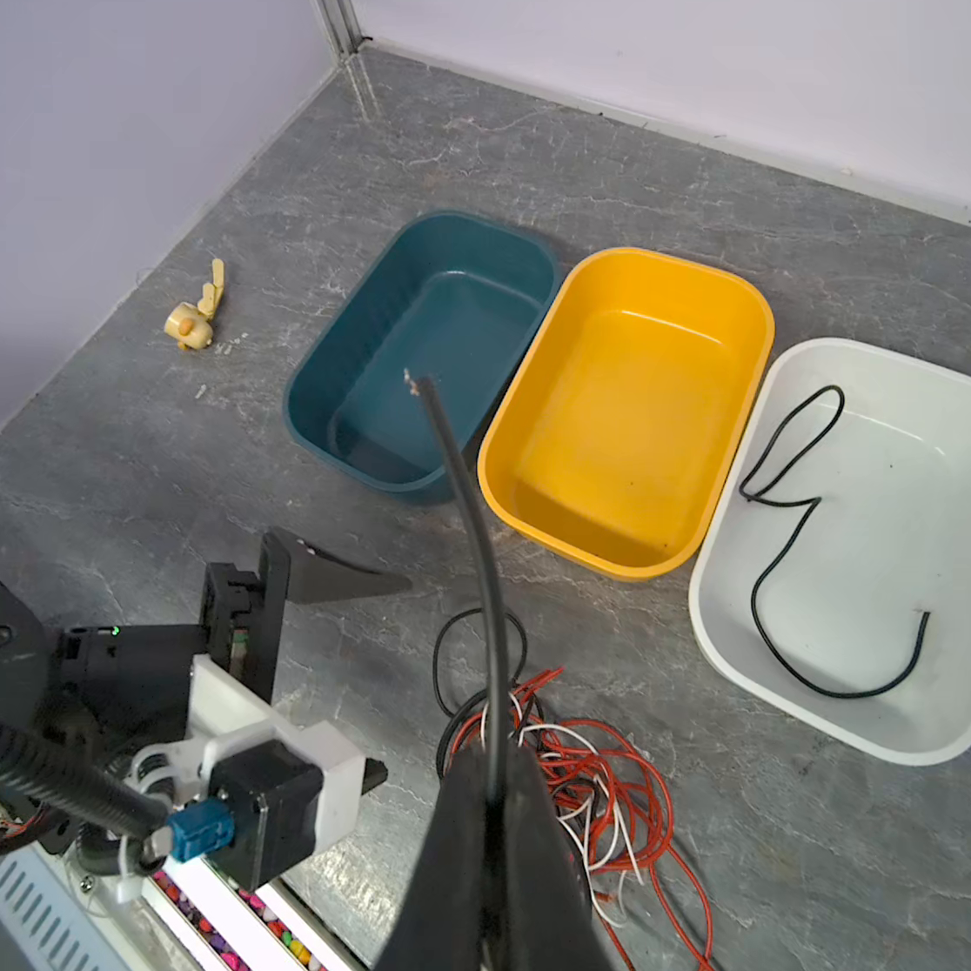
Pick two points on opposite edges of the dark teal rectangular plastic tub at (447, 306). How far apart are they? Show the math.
True span: about 24.4 cm
Opposite edges: (351, 475), (484, 220)
Span in the image = sqrt((484 - 351)^2 + (475 - 220)^2) = 288 px
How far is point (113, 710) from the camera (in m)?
0.241
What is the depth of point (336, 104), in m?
0.734
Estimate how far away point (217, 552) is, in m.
0.503
